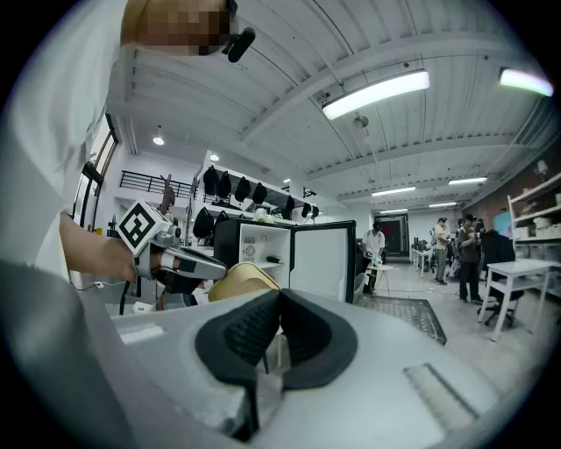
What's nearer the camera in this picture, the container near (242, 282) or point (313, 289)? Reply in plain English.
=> Looks like the container near (242, 282).
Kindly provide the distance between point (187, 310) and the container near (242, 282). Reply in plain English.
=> About 13.6 cm.
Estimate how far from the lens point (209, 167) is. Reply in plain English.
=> Roughly 112.2 cm.
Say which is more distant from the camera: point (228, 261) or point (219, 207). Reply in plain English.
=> Point (219, 207) is farther.
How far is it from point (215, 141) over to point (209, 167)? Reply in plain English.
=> Straight line: 111.5 cm.
